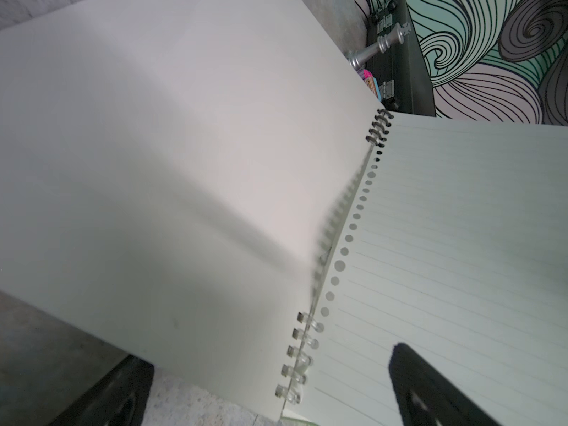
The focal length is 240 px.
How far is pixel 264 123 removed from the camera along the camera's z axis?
157 millimetres

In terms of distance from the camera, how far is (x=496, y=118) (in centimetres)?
60.3

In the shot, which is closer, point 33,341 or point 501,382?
point 33,341

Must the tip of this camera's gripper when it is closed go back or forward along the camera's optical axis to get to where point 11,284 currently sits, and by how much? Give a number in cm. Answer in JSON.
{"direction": "back", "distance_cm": 2.0}

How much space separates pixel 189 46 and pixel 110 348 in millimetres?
143

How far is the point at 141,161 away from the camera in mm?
105

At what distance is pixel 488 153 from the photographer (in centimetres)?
19.9

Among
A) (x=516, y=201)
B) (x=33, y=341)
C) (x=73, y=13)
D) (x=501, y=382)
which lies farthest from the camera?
(x=516, y=201)

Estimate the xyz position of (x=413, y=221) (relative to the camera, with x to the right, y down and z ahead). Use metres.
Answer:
(0.095, 0.006, 0.181)

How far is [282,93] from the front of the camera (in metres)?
0.175

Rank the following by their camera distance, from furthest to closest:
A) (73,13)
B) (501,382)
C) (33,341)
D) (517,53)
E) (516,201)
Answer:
(517,53) > (516,201) > (501,382) > (73,13) > (33,341)

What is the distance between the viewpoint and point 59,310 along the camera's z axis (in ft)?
0.270

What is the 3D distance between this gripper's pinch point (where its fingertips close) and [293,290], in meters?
0.069

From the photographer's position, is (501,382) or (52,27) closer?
(52,27)

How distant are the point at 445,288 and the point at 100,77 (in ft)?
0.691

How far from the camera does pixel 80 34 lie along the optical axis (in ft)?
0.319

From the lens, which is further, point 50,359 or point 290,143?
point 290,143

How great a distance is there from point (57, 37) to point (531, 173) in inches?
11.12

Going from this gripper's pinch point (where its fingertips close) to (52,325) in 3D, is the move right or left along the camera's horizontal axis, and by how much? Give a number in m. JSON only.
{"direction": "left", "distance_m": 0.079}

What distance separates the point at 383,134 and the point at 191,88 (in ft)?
0.604

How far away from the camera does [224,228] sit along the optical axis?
0.128 m

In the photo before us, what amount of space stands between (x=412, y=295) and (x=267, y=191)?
0.110 meters

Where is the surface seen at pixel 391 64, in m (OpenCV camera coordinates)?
(0.154, -0.201, 0.360)

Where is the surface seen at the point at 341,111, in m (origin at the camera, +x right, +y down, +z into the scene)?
(0.054, -0.090, 0.234)

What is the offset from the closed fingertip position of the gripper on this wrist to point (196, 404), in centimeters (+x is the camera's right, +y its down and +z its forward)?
(-3.9, 3.9, 2.3)

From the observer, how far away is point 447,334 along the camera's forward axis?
140 mm
